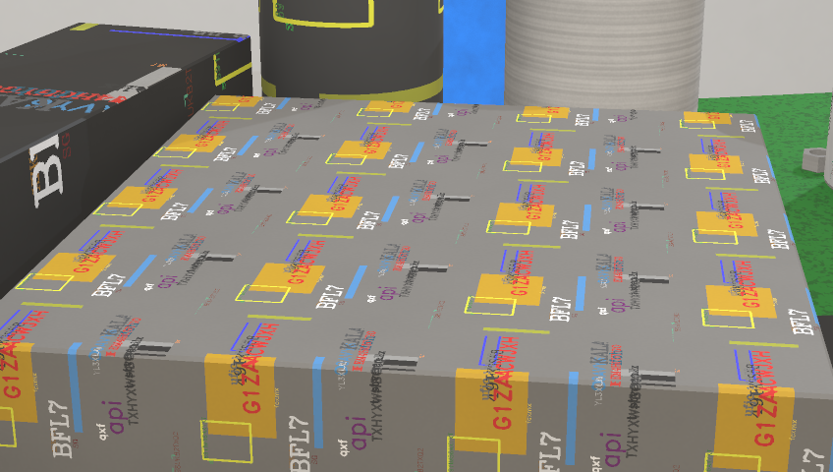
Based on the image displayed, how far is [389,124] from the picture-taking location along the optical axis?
0.466m

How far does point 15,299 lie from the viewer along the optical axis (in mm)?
330

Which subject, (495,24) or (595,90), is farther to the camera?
(495,24)

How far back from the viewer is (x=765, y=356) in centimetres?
30.1

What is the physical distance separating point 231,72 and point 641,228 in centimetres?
19.6

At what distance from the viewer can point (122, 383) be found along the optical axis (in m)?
0.305

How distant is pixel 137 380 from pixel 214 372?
0.056 ft

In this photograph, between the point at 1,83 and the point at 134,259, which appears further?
the point at 1,83

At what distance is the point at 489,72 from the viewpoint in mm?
1878

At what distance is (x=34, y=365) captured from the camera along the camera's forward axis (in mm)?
307

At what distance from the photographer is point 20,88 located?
17.93 inches

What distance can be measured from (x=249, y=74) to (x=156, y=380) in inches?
9.59

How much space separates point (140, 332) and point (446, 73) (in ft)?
5.169

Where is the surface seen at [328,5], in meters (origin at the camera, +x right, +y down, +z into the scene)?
(-0.030, -0.078, 0.495)

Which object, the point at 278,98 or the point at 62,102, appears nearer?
the point at 62,102

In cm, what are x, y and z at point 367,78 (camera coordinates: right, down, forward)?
(-1.7, -5.5, 50.4)

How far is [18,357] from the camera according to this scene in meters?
0.307

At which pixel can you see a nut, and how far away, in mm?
[814,159], 599 mm
